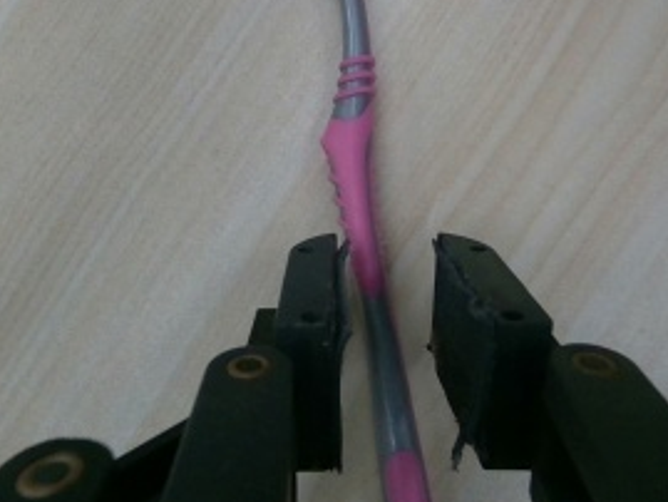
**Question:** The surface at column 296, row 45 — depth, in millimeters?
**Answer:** around 126 mm

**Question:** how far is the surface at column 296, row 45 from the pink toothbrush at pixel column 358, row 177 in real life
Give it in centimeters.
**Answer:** around 3.6 cm

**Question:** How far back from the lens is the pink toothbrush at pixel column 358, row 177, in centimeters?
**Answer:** around 11.9 cm

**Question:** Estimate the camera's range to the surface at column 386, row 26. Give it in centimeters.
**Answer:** around 12.5 cm

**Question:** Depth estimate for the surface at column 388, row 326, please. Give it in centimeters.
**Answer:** around 10.0 cm

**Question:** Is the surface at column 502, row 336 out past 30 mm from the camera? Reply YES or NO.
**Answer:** YES

